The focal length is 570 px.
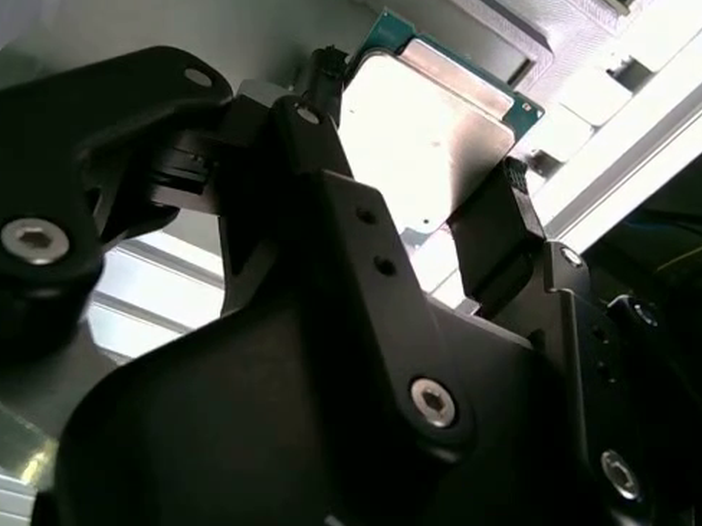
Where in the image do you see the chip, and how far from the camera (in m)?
(429, 120), 0.148 m

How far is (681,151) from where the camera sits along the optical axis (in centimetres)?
19.3

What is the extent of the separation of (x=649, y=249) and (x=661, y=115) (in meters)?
1.229

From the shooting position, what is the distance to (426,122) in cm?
14.9

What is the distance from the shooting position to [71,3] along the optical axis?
0.537 ft

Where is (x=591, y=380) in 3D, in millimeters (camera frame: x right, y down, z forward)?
(38, 18, 89)

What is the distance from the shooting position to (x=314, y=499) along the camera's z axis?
0.203ft

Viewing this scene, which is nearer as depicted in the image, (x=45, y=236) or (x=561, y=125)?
(x=45, y=236)

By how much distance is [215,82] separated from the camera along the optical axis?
110 millimetres

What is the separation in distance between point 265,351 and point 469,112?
0.324 feet

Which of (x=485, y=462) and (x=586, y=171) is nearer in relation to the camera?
(x=485, y=462)

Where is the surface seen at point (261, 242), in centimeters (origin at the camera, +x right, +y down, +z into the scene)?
(-1.6, -0.4, 10.3)

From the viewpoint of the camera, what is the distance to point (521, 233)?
0.455ft

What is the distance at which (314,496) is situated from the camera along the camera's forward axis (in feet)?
0.203

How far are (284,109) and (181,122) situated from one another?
0.021 metres

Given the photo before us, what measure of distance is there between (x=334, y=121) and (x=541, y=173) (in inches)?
4.31

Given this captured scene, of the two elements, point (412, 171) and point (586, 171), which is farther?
point (586, 171)

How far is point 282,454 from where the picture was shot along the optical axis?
6.4 centimetres
